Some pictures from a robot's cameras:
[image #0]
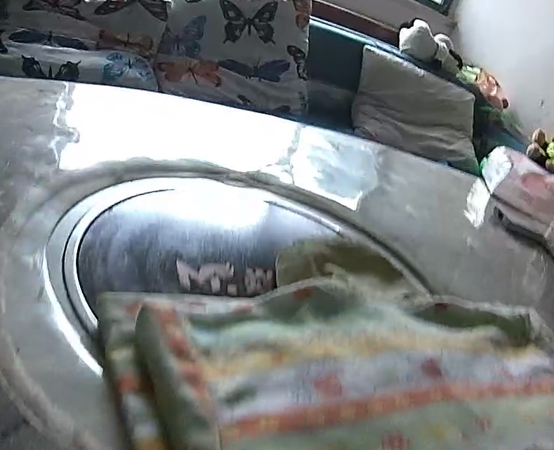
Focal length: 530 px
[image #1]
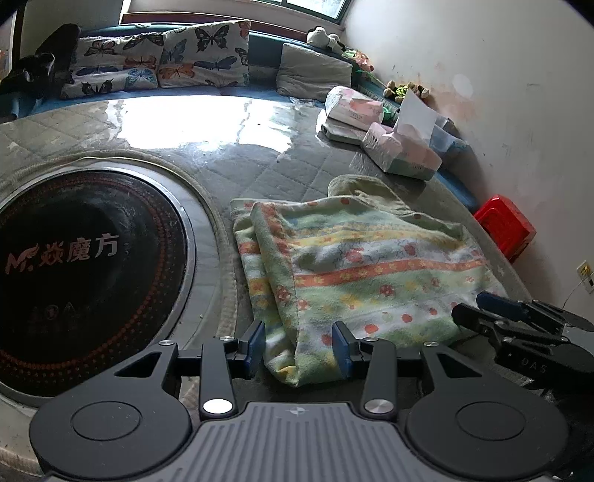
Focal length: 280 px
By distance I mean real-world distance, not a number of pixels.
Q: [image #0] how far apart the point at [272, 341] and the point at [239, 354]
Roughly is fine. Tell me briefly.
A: The point at [272, 341] and the point at [239, 354] are 2cm apart.
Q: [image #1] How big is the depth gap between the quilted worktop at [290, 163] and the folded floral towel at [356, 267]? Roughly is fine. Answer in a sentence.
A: Subtracting the depth of the folded floral towel at [356, 267] from that of the quilted worktop at [290, 163] gives 12cm.
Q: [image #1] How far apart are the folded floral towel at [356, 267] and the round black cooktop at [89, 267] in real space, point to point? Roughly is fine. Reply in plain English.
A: Straight-line distance, the folded floral towel at [356, 267] to the round black cooktop at [89, 267]: 21cm.
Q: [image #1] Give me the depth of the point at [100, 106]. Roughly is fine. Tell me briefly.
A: The point at [100, 106] appears at a camera distance of 30cm.
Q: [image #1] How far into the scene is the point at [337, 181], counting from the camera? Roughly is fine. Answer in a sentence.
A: Looking through the camera, the point at [337, 181] is about 30cm away.
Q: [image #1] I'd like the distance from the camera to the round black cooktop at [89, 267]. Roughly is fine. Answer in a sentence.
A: Relative to the camera, the round black cooktop at [89, 267] sits at a depth of 16cm.
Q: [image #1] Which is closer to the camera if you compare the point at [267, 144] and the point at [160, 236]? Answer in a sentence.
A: The point at [267, 144] and the point at [160, 236] differ in depth, and the closer of them is the point at [160, 236].
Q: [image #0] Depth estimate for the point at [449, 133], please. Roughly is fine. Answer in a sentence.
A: The range from the camera to the point at [449, 133] is 209cm.
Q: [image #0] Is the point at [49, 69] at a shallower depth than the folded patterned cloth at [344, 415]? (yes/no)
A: No
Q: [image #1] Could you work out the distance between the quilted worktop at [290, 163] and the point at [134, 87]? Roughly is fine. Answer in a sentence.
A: A string stretched from the quilted worktop at [290, 163] to the point at [134, 87] would measure 133cm.
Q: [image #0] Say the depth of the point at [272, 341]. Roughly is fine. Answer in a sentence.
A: The image puts the point at [272, 341] at a depth of 23cm.
